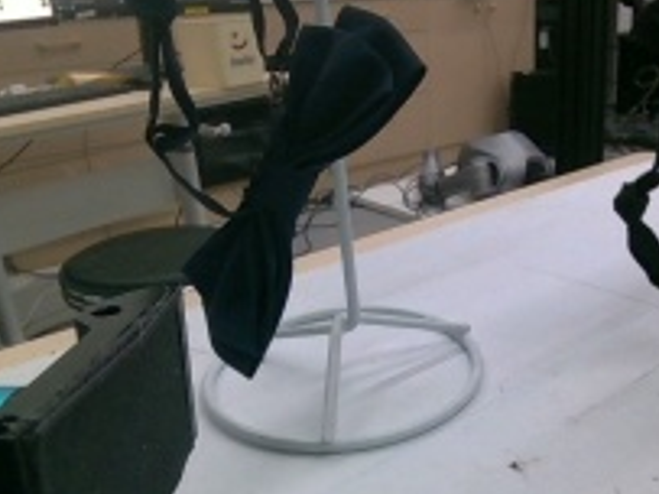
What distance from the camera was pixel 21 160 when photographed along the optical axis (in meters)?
2.433

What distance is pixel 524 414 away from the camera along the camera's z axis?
0.974 feet

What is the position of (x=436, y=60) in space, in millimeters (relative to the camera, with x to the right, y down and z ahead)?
(479, -819, 3120)

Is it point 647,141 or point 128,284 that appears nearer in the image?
point 128,284

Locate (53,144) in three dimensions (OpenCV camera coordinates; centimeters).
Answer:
(-89.6, -33.2, 245.1)

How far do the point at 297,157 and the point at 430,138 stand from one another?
3.044m

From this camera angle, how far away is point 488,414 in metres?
0.300

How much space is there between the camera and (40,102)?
1493mm

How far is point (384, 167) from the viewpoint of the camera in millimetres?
3102

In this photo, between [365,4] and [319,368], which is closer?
[319,368]

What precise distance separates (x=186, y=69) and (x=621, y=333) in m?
1.461

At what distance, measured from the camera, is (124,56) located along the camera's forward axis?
8.324ft

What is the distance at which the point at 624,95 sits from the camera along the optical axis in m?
3.471

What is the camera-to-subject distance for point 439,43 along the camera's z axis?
3.107 meters

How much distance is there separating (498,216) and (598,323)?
0.204 meters

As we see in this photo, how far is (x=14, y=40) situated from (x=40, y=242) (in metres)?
0.849

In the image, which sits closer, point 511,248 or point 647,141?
point 511,248

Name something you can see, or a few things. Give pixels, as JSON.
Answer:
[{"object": "white wire stand", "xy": [345, 372]}]
